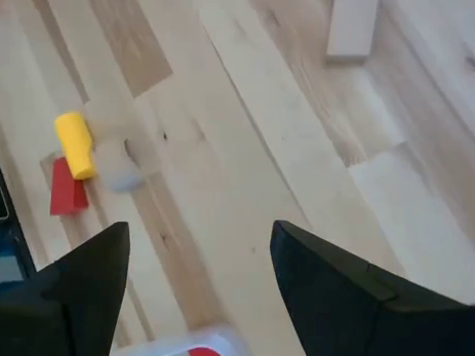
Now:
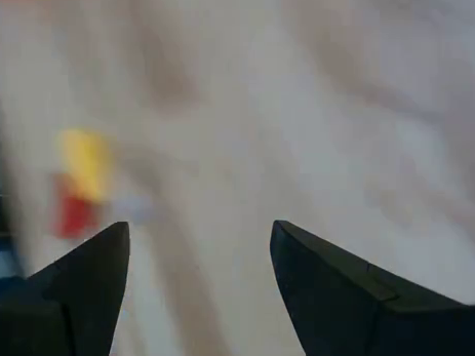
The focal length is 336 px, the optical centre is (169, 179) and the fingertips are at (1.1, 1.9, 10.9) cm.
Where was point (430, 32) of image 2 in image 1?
out of view
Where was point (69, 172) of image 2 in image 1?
[63, 153]
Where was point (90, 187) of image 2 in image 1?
[84, 164]
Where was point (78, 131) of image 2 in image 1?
[67, 115]
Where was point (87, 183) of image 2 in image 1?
[81, 161]
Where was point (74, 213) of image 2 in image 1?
[71, 193]
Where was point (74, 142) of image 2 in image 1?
[64, 124]
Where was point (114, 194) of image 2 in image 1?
[105, 169]
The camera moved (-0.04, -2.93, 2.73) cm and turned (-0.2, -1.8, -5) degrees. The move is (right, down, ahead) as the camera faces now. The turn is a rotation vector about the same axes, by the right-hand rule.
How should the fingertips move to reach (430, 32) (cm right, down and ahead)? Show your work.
Match in image 1: out of view, so can't triangulate
Depth ≈ 21.8 cm
Right of the camera ≈ 17.2 cm
Down from the camera ≈ -9.7 cm
From the fingertips = (right, down, depth) - fingertips = (17.2, -9.7, 21.8) - (1.1, 1.9, 10.9) = (16.1, -11.6, 10.9) cm
Between the fingers? no
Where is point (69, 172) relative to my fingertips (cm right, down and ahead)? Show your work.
Match in image 1: (63, 153)
Lens distortion: small
Corrected for the turn = (63, 153) rotated by (0.2, 1.8, 5) degrees = (77, 143)
Parallax in y = 143 - 172 = -29 px
Pixels from centre = 143 - 179 = -36 px
Depth = (focal length × move down - pixels from centre × move ahead) / parallax = (336 × (-2.93) - (-36) × 2.73) / (-29) = (-984.48 - (-98.28)) / (-29) = -886.2 / (-29) = 30.6 cm
Right of the camera = (x - centre x) × depth / focal length = (69 - 169) × 30.6 / 336 = -9.1 cm
Down from the camera = (y - centre y) × depth / focal length = (172 - 179) × 30.6 / 336 = -0.6 cm
From the fingertips = (right, down, depth) - fingertips = (-9.1, -0.6, 30.6) - (1.1, 1.9, 10.9) = (-10.2, -2.5, 19.7) cm
Between the fingers? no
